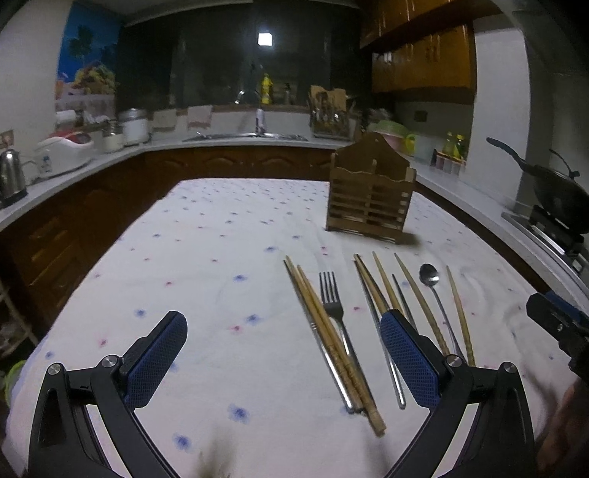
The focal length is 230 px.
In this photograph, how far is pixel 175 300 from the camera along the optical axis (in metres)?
0.24

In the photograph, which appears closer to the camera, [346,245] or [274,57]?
[346,245]

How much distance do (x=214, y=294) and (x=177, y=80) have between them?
87.34 inches

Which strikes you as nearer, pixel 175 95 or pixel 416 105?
pixel 416 105

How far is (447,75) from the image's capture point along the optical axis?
2.507 feet

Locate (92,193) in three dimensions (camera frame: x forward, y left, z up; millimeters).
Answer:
(790, 950, 226)

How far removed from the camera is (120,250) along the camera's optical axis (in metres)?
0.30

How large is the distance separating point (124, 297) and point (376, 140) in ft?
1.53

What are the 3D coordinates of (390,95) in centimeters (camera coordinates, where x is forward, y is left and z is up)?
(155.5, -80.9, 118.4)

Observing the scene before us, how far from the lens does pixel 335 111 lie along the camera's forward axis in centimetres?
153.4

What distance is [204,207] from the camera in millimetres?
473

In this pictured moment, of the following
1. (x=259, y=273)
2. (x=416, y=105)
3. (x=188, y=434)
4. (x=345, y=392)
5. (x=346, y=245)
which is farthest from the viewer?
(x=416, y=105)

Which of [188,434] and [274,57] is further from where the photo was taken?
[274,57]

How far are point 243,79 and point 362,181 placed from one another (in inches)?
74.29

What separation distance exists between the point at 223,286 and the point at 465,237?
521 mm

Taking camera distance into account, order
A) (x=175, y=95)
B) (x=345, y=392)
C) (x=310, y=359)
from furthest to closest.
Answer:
(x=175, y=95) → (x=310, y=359) → (x=345, y=392)

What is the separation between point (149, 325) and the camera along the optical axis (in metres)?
0.20

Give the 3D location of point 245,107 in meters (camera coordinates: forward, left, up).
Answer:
(1.629, 0.372, 1.045)

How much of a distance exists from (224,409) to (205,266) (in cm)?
19.5

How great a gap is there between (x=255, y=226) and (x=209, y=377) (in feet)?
0.94

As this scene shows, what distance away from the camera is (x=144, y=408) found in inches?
4.75

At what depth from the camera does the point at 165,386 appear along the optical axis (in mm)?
145

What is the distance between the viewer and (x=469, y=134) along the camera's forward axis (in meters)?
0.99
